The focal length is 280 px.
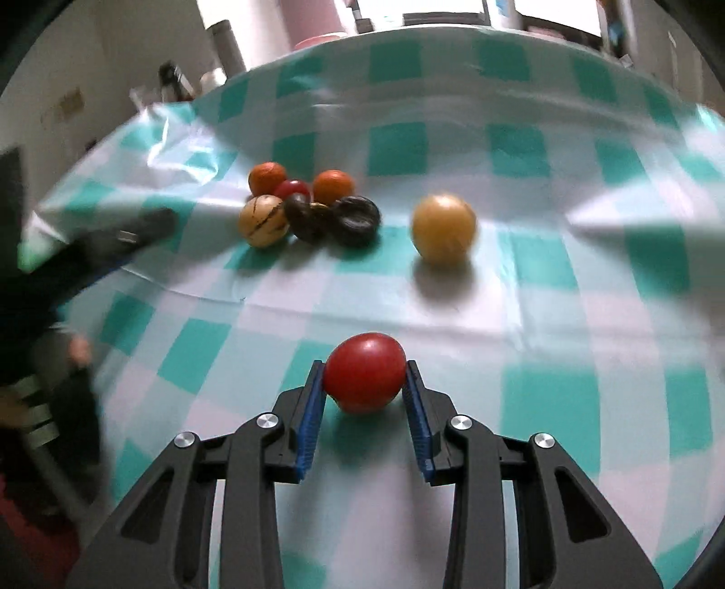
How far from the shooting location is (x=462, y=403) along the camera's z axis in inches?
4.68

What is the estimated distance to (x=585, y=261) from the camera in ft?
0.50

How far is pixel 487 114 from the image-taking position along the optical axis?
0.20 metres

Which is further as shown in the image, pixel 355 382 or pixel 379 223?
pixel 379 223

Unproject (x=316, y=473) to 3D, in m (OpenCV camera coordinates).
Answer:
(-0.022, 0.080, 0.109)

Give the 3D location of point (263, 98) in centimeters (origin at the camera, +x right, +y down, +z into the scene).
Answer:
(-12.3, -24.5, 25.6)

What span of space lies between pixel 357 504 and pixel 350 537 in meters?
0.02

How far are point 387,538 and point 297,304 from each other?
0.484 feet

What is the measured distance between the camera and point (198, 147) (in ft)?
0.89

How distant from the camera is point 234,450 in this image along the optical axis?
0.212 ft

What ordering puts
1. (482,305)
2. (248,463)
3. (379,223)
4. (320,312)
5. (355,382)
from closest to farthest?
(248,463)
(355,382)
(482,305)
(320,312)
(379,223)

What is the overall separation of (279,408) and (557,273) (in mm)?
180

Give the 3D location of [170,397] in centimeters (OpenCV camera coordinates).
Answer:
(-13.3, 6.7, 14.9)

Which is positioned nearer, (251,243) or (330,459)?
(330,459)

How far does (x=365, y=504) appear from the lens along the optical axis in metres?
0.10

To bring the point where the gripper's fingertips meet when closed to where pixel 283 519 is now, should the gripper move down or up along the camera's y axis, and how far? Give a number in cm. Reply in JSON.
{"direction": "down", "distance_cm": 6.5}

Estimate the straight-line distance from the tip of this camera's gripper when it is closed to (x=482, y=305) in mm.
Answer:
79

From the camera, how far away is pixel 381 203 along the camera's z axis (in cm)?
22.8

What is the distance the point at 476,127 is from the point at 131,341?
0.38 meters

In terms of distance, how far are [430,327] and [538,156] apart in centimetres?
18.7

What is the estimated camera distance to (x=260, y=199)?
0.21 meters

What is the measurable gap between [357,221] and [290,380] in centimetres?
11.9

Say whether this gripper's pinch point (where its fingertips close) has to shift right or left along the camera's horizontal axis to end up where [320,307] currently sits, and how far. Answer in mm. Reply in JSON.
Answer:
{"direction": "left", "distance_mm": 29}

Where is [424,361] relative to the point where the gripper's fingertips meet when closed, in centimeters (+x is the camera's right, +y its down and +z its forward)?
(3.0, -0.5, 0.8)

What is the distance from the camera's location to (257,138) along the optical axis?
270 mm

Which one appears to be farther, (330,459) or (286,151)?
(286,151)

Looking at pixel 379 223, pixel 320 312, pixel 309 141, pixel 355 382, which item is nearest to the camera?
pixel 355 382
